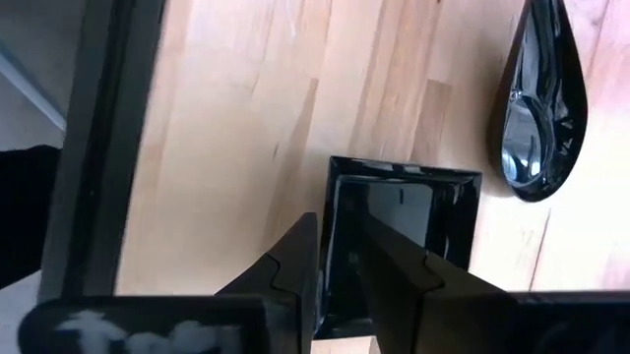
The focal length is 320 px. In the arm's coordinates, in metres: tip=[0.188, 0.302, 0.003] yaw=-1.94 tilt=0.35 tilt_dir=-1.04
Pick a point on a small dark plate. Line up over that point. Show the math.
Small dark plate: pixel (420, 198)
Going straight down, the gripper lands at: (344, 229)
Gap right in the image ≈ 0.026 m
Gap up in the image ≈ 0.011 m
Image right, in the arm's axes = (cos(yaw), sin(yaw)) = (cos(-1.94), sin(-1.94)) = (-0.361, -0.933)
Image up, in the arm's axes = (-sin(yaw), cos(yaw)) = (0.933, -0.361)
Move = gap right × image right + gap up × image up = 0.026 × (-0.361, -0.933) + 0.011 × (0.933, -0.361) = (0.001, -0.028) m
New position = tip + move = (0.188, 0.302) + (0.001, -0.028) = (0.189, 0.274) m
Length of the move = √(0.001² + (-0.028)²) = 0.028 m
Lined up to begin with (within 0.02 m)? 0.028 ≥ 0.02, so no
